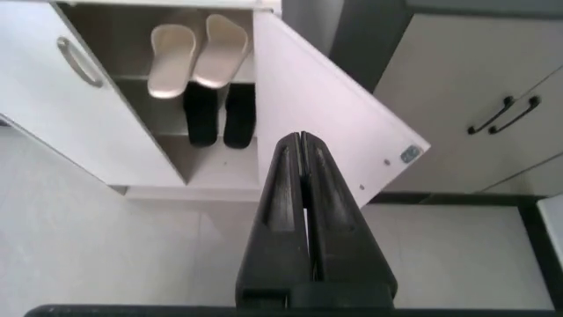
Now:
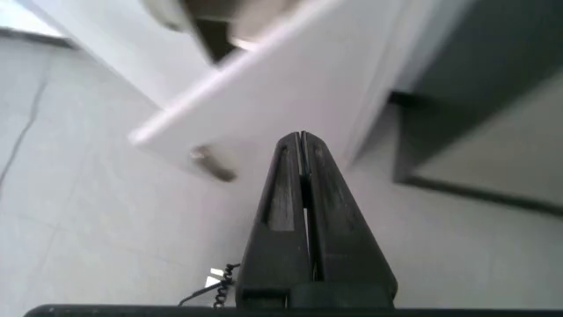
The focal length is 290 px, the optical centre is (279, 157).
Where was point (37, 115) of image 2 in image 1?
out of view
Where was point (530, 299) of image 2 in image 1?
[437, 278]
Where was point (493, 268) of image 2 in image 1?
[406, 259]
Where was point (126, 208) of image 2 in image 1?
[41, 286]
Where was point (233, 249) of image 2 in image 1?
[171, 301]
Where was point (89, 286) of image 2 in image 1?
out of view
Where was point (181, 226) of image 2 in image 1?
[111, 291]
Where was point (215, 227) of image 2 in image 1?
[149, 283]
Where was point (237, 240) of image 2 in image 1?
[175, 291]
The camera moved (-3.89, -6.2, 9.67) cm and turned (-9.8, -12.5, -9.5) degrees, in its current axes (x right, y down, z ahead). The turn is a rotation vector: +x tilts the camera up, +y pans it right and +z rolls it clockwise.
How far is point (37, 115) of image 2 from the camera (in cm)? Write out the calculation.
Same point in image 1: out of view, so can't triangulate
Depth by eye ≈ 125.5 cm
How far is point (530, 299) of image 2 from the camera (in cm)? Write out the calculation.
Same point in image 1: (437, 278)
Lens distortion: small
With the camera's turn undone = (437, 278) rotated by (9.8, 12.5, 9.5) degrees = (495, 267)
Shift in x = 495 − 530 = -35 px
Pixels from centre = 495 − 279 = 216 px
Depth = (focal length × move right − pixels from centre × move ahead) ÷ shift = (290 × (-3.89) − 216 × 9.67) ÷ (-35) = (-1128.1 − 2088.72) ÷ (-35) = -3216.82 ÷ (-35) = 91.9 cm
